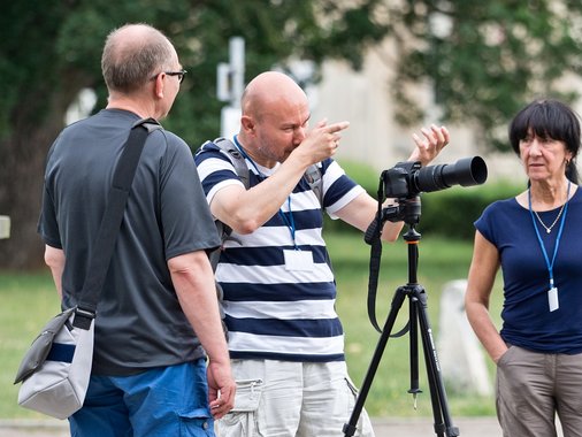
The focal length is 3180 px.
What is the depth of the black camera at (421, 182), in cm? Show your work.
Endpoints: (376, 191), (485, 182)
Actual size ≈ 34.6 cm
Size in the image = √((485 − 376)² + (191 − 182)²) = 109 px
Depth = focal length × actual size ÷ size in the image = 3180 × 34.6 ÷ 109 = 1009.4 cm
